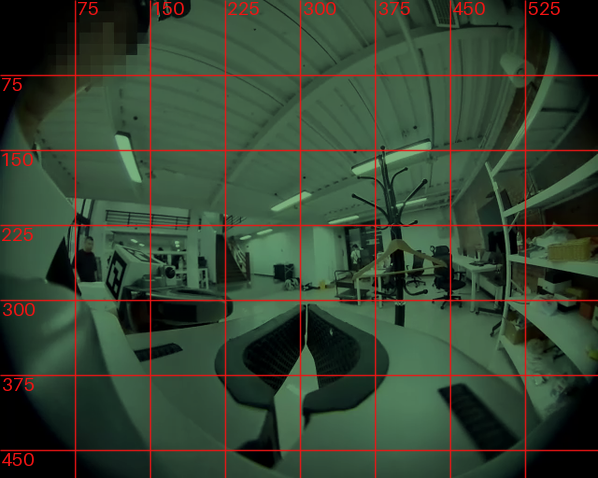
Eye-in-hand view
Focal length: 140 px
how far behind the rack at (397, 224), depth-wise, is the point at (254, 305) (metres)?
Looks like 2.92 m.
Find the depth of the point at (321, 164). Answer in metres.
The depth is 2.47 m.
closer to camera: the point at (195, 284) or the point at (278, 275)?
The point at (195, 284).
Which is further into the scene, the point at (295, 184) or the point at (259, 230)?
I'd go with the point at (259, 230).
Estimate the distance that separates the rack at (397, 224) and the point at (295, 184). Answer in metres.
approx 2.90 m
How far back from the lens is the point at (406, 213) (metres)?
That's 4.65 m.
